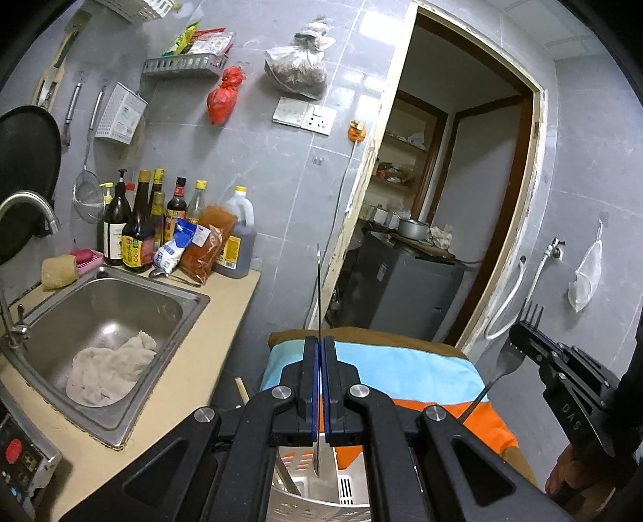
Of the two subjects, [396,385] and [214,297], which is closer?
[396,385]

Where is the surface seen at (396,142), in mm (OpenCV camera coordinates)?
(666, -1172, 1801)

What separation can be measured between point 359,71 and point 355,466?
914 millimetres

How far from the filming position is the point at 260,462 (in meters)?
0.046

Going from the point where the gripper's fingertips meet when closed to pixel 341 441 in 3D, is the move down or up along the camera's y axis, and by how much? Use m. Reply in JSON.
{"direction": "down", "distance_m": 0.017}

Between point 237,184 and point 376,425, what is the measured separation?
28.92 inches

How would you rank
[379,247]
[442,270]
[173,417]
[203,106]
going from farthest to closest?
[379,247]
[442,270]
[203,106]
[173,417]

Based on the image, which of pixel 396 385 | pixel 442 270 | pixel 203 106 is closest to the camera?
pixel 396 385

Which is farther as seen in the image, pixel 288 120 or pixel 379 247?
pixel 379 247

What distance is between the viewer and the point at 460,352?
0.601 meters

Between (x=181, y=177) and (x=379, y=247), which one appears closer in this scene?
(x=181, y=177)

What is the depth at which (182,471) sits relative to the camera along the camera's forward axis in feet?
0.135

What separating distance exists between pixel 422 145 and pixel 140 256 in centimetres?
213.4

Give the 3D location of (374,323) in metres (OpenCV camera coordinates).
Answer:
(0.308, 0.240, 1.313)

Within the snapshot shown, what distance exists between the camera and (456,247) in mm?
1427

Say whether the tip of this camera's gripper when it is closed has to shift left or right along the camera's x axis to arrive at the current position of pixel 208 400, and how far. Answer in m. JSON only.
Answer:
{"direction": "left", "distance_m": 0.158}

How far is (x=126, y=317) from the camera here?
19.76 inches

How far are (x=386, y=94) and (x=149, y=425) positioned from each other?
0.948m

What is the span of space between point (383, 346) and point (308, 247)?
38.1cm

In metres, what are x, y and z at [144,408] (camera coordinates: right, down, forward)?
(-0.235, 0.174, 0.240)

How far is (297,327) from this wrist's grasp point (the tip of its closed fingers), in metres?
0.750

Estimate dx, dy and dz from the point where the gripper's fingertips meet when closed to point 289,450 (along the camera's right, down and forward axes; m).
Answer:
(-0.026, 0.124, 0.058)

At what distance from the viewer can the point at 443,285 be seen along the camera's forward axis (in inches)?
50.09

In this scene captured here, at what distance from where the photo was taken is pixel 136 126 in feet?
1.617

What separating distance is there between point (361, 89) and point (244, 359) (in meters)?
1.031

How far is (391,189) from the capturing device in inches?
78.50

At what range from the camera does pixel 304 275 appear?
2.604 feet
